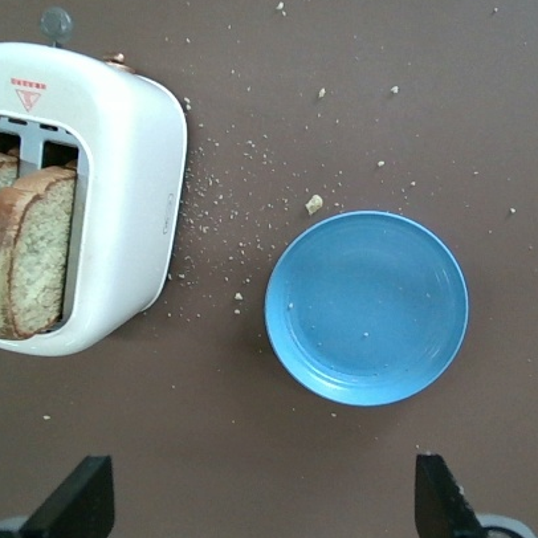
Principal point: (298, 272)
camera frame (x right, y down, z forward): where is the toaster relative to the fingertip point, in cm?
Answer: -14.7, -17.2, 17.6
